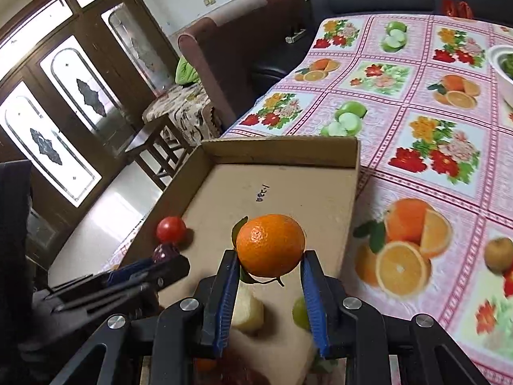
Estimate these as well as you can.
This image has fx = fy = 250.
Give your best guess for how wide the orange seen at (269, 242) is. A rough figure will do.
0.03 m
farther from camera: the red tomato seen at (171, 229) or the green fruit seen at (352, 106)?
the green fruit
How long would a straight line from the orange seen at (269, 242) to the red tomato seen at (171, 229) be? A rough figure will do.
0.17 m
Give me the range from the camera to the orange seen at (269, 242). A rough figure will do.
0.11 m
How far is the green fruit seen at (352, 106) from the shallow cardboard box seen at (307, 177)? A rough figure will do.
0.13 m
